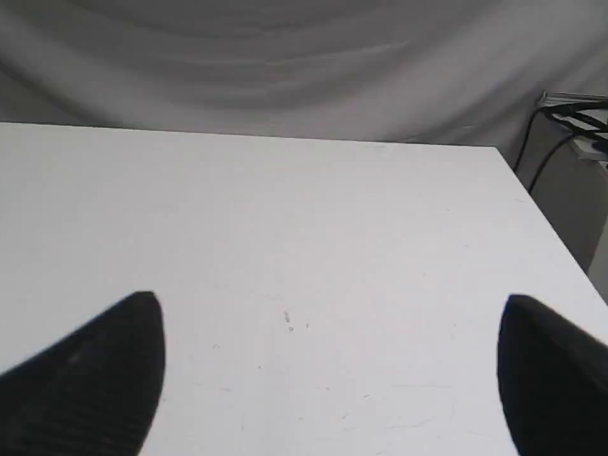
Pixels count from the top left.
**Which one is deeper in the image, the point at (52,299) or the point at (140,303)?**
the point at (52,299)

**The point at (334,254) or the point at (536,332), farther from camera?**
the point at (334,254)

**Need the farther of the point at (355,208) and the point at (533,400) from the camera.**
the point at (355,208)

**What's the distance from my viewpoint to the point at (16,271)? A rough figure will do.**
458mm

